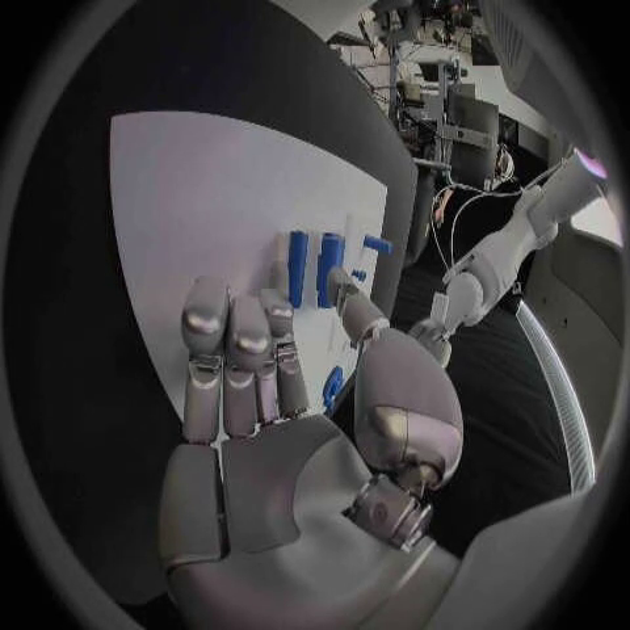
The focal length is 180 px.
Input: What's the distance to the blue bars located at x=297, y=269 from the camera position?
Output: 155 millimeters.
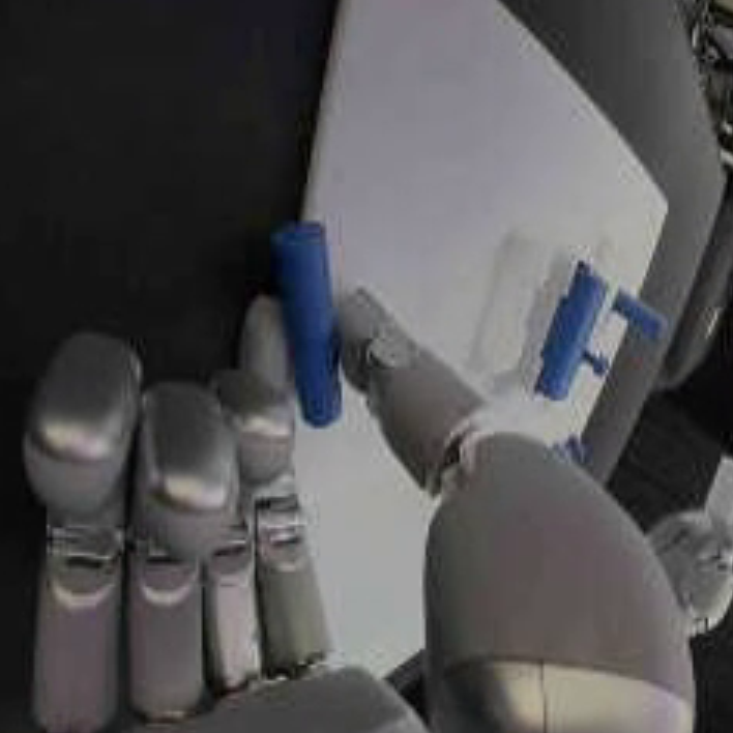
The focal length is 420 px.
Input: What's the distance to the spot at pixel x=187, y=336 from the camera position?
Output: 113 millimeters.
